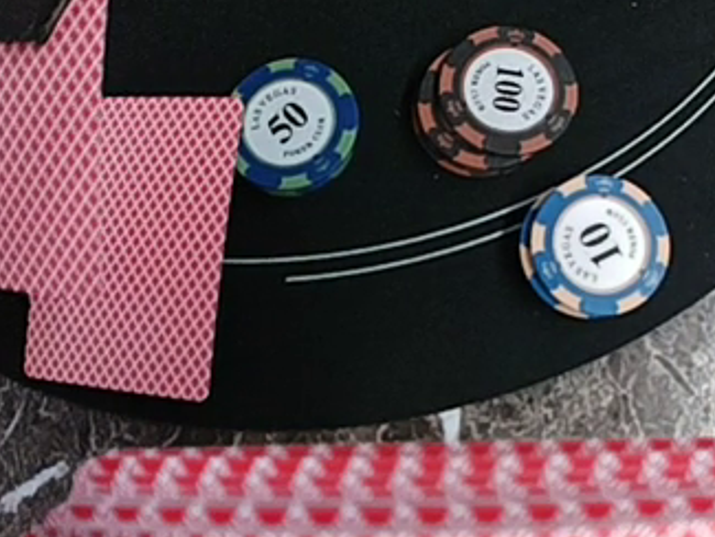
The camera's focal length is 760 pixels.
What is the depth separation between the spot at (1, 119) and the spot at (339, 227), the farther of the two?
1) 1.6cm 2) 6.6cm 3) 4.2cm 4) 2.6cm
2)
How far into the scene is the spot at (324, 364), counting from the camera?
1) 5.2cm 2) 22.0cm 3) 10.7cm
2)
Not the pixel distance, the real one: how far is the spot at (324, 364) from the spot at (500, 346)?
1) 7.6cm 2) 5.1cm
2)
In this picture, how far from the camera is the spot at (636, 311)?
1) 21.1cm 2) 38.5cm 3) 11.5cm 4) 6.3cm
1)
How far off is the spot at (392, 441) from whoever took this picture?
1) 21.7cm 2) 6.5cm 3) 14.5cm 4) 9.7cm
1)
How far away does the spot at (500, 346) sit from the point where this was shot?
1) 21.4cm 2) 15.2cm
1)
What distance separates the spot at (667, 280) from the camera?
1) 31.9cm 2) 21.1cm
2)
